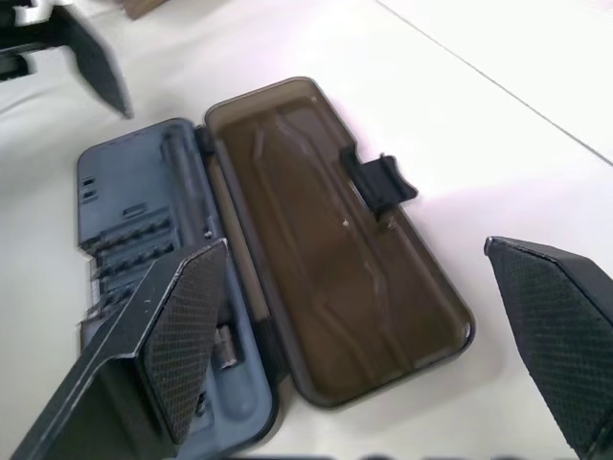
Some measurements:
depth of the spot at 392,169 (meters) = 0.212
further back: the spot at 122,278 or the spot at 327,442 = spot at 122,278
depth of the spot at 344,321 (meters) = 0.174
the spot at 435,274 z-depth (meters) = 0.180
distance from camera to the spot at 23,121 (meters) = 0.302
the spot at 327,442 ↔ the spot at 392,169 distance (meters) = 0.140
the spot at 344,321 ↔ the spot at 23,121 distance (meters) = 0.305
